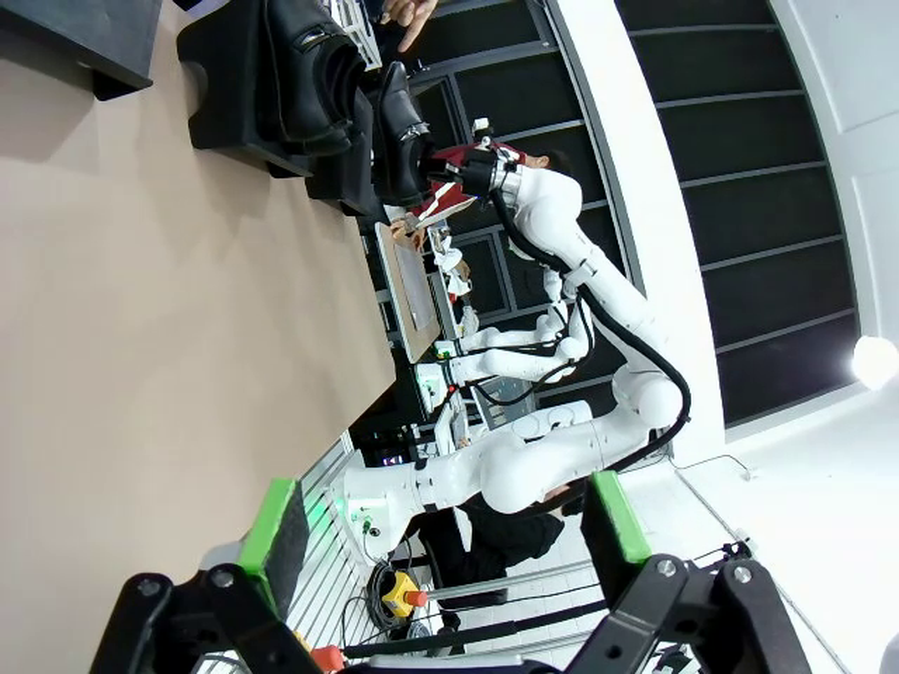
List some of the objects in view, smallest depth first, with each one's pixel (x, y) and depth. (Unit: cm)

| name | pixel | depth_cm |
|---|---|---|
| black shoe stand | [225, 44] | 45.5 |
| ceiling light | [875, 360] | 328.4 |

